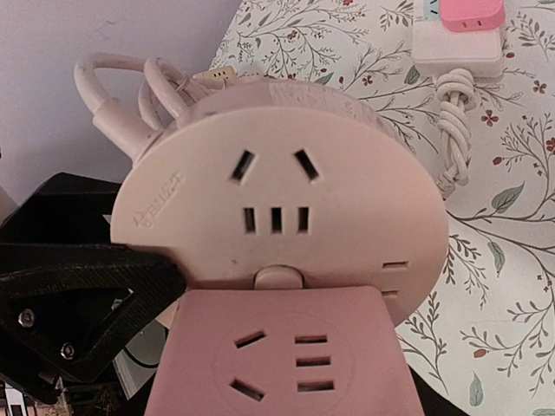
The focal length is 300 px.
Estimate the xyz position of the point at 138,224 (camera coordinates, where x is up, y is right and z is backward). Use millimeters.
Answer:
(-5, -37, -71)

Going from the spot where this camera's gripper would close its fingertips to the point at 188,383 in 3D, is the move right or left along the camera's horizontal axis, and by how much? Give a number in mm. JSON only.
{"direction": "left", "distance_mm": 20}

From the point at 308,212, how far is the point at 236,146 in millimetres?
24

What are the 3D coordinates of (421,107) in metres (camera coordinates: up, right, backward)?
(0.087, 0.127, -0.231)

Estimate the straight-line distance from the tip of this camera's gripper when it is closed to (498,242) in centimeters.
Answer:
18.4

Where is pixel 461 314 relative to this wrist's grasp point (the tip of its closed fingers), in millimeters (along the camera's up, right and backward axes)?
(-30, 140, -95)

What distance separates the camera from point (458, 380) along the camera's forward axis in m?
0.06

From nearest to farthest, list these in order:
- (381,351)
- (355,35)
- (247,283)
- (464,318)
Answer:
(381,351)
(247,283)
(464,318)
(355,35)

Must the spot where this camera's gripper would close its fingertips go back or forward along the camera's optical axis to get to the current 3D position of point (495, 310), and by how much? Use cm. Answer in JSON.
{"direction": "forward", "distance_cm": 7.7}

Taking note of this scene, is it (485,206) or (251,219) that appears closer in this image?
(251,219)

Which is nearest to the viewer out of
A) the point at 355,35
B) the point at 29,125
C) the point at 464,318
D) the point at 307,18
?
the point at 464,318

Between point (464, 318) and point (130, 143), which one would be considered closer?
point (130, 143)

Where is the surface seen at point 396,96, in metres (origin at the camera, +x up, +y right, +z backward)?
(0.103, 0.110, -0.249)

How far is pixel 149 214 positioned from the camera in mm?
70

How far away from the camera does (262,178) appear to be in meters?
0.07

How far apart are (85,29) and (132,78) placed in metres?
0.13

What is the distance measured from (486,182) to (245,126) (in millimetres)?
211

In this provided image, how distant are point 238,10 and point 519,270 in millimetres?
571

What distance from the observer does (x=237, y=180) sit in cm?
6.7

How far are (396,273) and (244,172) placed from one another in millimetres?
52

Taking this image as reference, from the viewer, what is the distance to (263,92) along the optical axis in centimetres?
6.3

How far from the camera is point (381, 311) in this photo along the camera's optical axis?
0.07 m

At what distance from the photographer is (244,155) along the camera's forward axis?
63mm

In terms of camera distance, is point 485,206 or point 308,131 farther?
point 485,206

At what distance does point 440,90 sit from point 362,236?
0.18m

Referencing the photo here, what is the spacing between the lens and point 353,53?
288 mm

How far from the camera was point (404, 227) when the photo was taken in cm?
7.2
